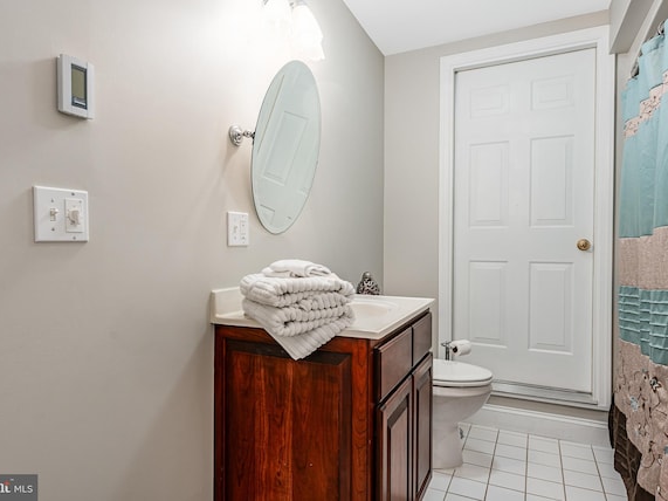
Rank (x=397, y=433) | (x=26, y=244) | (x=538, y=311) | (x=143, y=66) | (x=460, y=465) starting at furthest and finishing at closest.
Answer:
1. (x=538, y=311)
2. (x=460, y=465)
3. (x=397, y=433)
4. (x=143, y=66)
5. (x=26, y=244)

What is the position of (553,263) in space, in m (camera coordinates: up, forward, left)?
(-0.08, 2.42, -1.28)

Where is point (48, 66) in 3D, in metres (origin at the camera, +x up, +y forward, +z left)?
(0.37, 0.83, 0.57)

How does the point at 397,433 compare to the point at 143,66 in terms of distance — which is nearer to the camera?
the point at 143,66

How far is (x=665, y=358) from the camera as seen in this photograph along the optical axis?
1.36m

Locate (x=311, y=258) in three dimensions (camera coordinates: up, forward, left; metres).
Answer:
(-0.03, 1.88, 0.10)

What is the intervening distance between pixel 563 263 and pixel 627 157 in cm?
72

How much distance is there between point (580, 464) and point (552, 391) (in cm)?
41

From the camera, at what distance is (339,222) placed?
215cm

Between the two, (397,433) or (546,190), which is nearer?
(397,433)

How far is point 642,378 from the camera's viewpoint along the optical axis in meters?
1.60

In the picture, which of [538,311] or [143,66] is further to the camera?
[538,311]

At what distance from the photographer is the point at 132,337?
39.8 inches

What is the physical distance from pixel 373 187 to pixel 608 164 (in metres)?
1.29

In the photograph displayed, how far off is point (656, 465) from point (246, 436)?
1.35 m

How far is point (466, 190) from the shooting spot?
2621 millimetres

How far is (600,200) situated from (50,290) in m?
2.51

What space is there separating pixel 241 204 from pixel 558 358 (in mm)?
2063

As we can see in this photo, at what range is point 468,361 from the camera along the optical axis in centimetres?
264

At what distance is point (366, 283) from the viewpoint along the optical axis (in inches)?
87.2

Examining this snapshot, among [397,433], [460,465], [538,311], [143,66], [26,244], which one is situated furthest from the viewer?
[538,311]

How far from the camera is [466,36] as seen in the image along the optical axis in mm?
2531

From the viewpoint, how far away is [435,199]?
2663 millimetres
